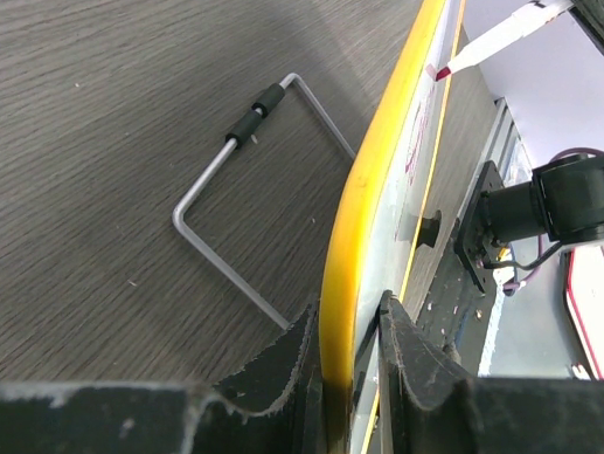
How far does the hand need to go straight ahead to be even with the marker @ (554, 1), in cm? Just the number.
9.2

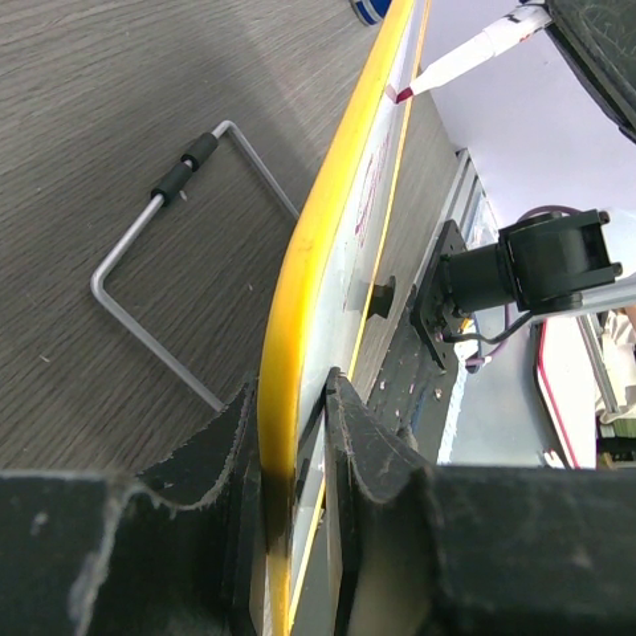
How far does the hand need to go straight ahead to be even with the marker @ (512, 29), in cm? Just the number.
10.0

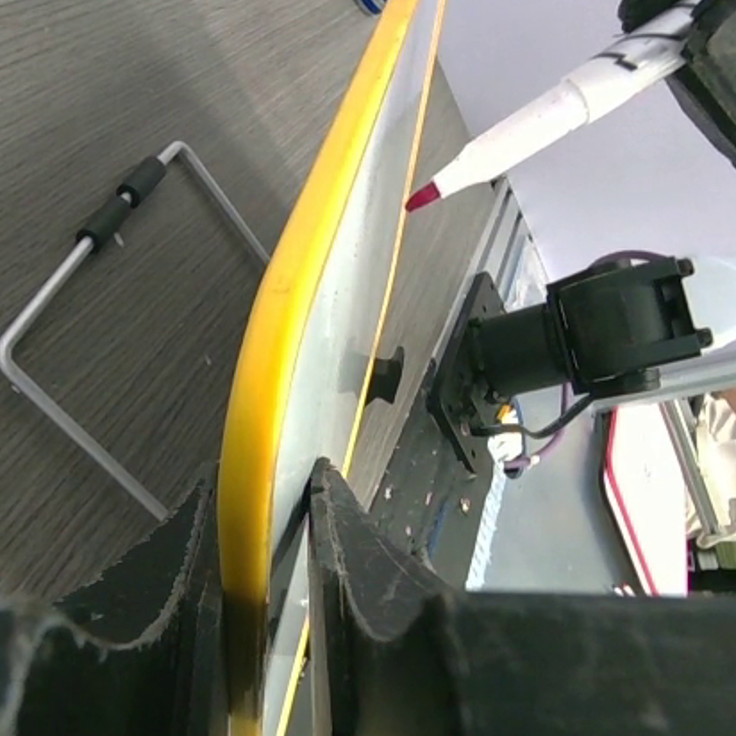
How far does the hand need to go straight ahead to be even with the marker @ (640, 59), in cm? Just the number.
4.2

